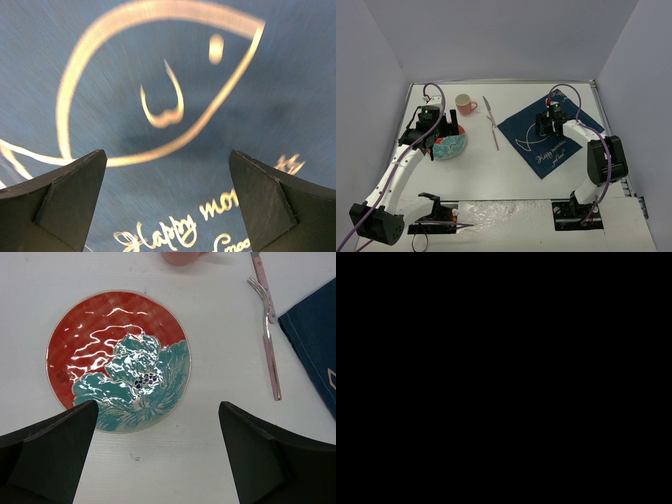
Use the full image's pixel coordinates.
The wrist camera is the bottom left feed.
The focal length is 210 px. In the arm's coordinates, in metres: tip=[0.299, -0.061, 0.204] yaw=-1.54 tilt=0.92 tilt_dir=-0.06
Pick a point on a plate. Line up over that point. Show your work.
Plate: pixel (118, 359)
Where the gripper would land: (150, 395)
Gap right in the image ≈ -0.049 m
Gap up in the image ≈ 0.057 m
Image right, in the arm's axes = (cos(yaw), sin(yaw)) = (cos(-1.54), sin(-1.54)) = (0.031, -1.000)
Image up, in the arm's axes = (-sin(yaw), cos(yaw)) = (1.000, 0.031)
Move = gap right × image right + gap up × image up = -0.049 × (0.031, -1.000) + 0.057 × (1.000, 0.031) = (0.055, 0.051) m
Goal = tip + move = (0.299, -0.061) + (0.055, 0.051) = (0.354, -0.010) m
Length of the move = √(0.055² + 0.051²) = 0.075 m
Lined up to begin with (within 0.02 m)? 0.075 ≥ 0.02, so no
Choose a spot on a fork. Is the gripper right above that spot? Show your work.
Fork: pixel (268, 341)
Where the gripper would land: (150, 395)
Gap right in the image ≈ 0.203 m
Gap up in the image ≈ 0.093 m
Image right, in the arm's axes = (cos(yaw), sin(yaw)) = (cos(-1.54), sin(-1.54)) = (0.031, -1.000)
Image up, in the arm's axes = (-sin(yaw), cos(yaw)) = (1.000, 0.031)
Move = gap right × image right + gap up × image up = 0.203 × (0.031, -1.000) + 0.093 × (1.000, 0.031) = (0.099, -0.200) m
Goal = tip + move = (0.299, -0.061) + (0.099, -0.200) = (0.398, -0.261) m
Length of the move = √(0.099² + (-0.200)²) = 0.223 m
Lined up (within 0.02 m)? 0.223 ≥ 0.02, so no
